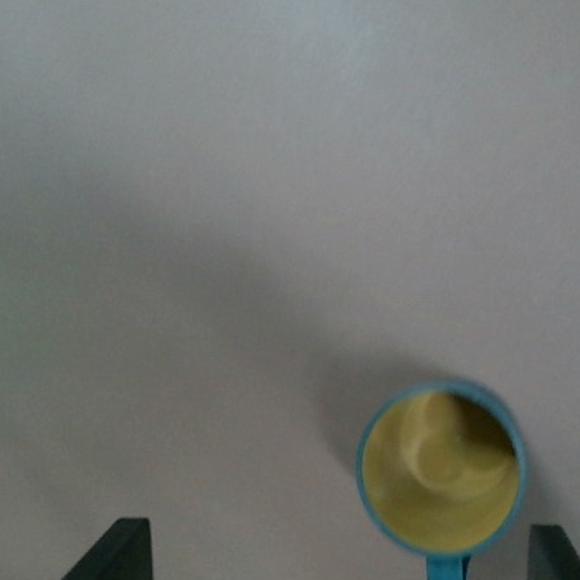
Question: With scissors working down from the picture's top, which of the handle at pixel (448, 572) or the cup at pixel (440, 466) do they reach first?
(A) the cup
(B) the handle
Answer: (A) the cup

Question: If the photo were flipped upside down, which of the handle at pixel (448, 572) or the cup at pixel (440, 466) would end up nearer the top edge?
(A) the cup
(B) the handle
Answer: (B) the handle

